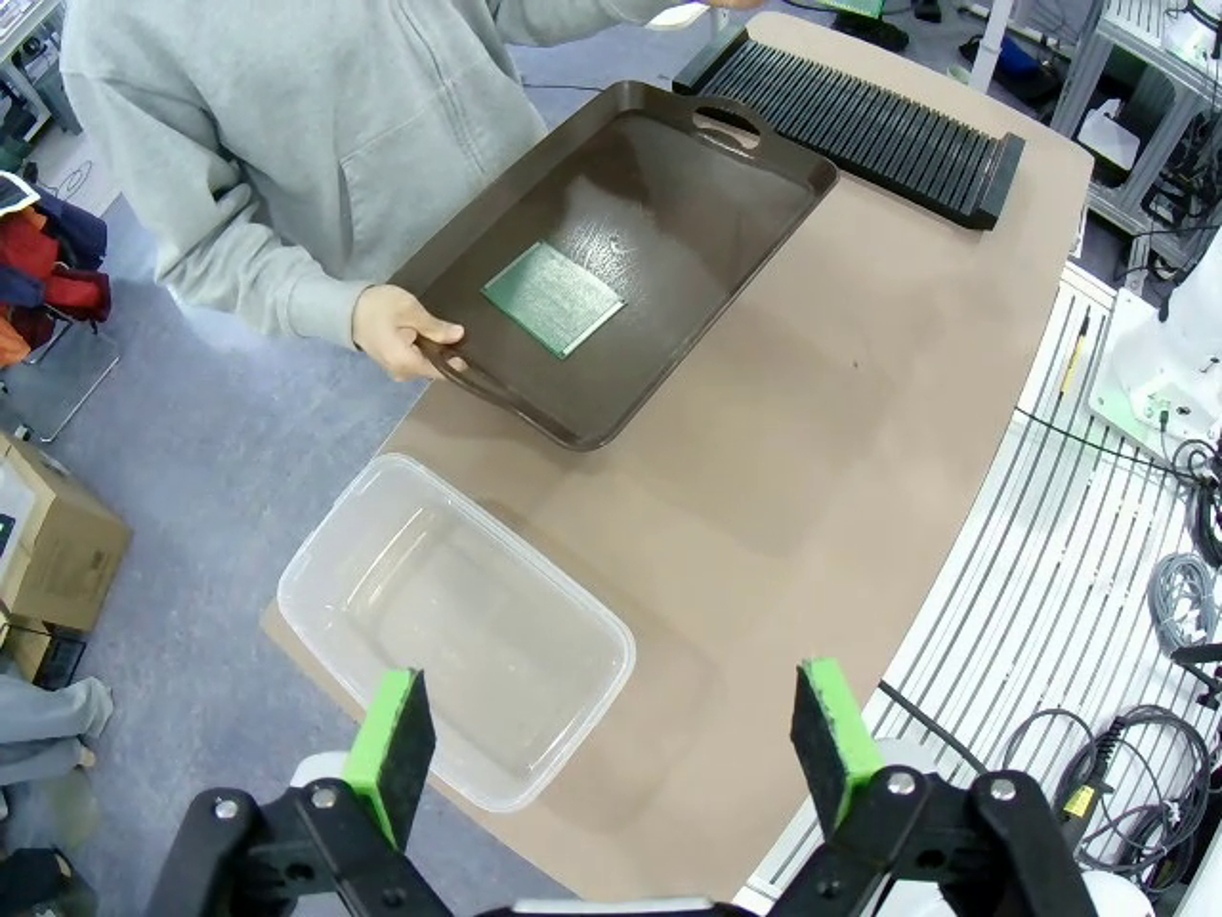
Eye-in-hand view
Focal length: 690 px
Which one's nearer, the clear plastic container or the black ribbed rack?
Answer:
the clear plastic container
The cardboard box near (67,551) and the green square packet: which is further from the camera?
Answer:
the cardboard box
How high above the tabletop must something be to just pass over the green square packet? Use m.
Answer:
0.131 m
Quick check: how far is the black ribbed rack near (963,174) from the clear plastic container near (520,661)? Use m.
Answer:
0.820 m
